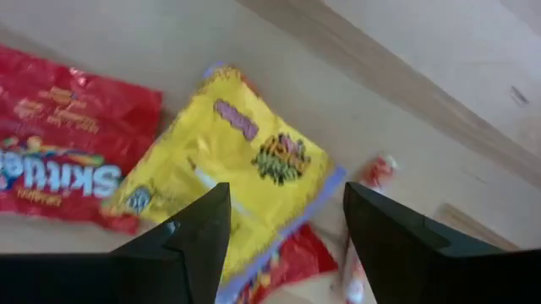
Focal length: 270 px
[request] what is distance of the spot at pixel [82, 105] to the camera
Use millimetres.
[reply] About 120 millimetres.
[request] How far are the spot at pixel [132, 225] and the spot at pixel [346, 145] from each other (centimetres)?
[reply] About 11.2 centimetres.
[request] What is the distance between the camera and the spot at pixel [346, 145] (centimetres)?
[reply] About 13.6 centimetres.
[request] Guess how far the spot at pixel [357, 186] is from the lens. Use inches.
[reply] About 4.2 inches.
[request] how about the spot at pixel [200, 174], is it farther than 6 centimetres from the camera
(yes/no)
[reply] Yes.
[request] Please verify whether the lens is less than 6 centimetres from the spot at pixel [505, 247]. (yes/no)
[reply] No.
